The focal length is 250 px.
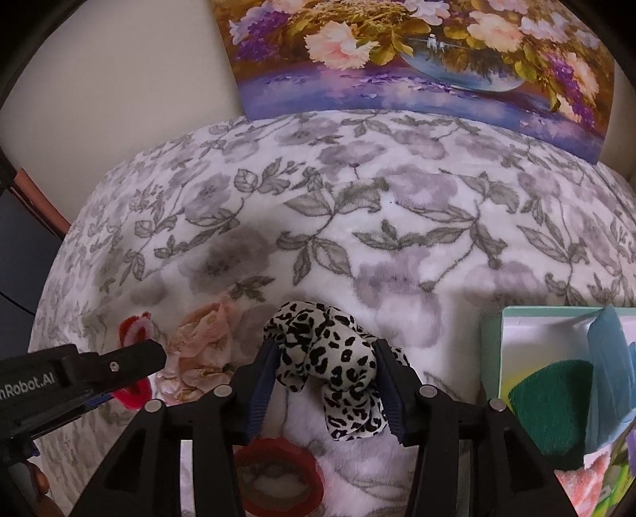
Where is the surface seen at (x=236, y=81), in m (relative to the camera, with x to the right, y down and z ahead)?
(-0.119, -0.277, 0.242)

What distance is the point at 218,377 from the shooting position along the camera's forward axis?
0.391 feet

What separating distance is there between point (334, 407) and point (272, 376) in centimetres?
3.2

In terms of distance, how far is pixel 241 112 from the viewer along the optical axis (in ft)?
1.097

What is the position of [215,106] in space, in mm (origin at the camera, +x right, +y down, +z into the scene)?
(-189, -308, 322)

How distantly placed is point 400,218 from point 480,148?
0.151 meters

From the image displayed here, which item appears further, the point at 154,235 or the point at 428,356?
the point at 154,235

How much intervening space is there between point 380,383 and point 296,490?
0.287 ft

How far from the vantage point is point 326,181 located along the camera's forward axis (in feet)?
0.661

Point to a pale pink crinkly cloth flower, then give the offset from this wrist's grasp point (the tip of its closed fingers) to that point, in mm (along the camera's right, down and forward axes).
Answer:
(207,341), offset (-66, -2, -5)

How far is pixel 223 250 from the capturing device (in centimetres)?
17.7

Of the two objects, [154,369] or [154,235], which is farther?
[154,235]

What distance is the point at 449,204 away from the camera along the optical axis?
0.548 ft

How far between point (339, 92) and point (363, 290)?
0.262 meters

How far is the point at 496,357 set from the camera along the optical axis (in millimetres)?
95

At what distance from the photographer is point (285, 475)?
0.109 meters

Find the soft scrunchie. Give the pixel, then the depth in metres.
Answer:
[337,366], 0.101 metres

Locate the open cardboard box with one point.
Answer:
(537,330)

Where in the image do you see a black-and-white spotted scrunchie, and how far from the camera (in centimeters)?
(318, 350), 10.3 centimeters

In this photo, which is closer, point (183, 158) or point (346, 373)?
point (346, 373)

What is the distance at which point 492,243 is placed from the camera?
148 mm
